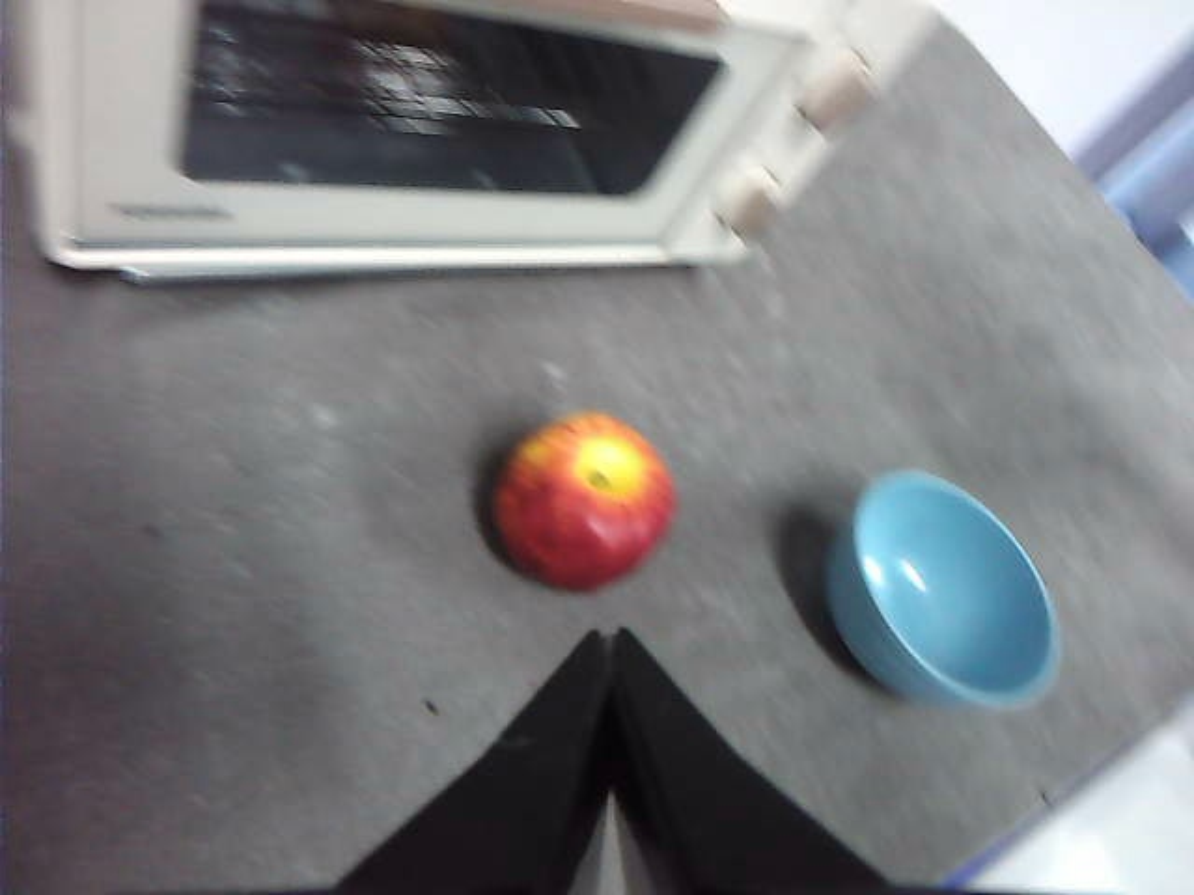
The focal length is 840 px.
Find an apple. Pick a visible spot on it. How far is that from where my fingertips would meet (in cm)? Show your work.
Where the fingertips would meet: at (617, 652), depth ≈ 12.3 cm
Apple: at (583, 500), depth ≈ 35.0 cm
Ahead = object depth - fingertip depth = 35.0 - 12.3 = 22.7 cm
Right of the fingertips ≈ -1.3 cm
Down from the fingertips ≈ -0.8 cm
Straight-line distance = sqrt(ahead^2 + right^2 + down^2) = sqrt(22.7^2 + (-1.3)^2 + (-0.8)^2) = 22.8 cm
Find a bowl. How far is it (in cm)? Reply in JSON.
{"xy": [943, 588], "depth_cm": 47.4}
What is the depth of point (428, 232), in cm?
40.6
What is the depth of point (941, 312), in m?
0.672
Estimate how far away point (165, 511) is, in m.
0.326
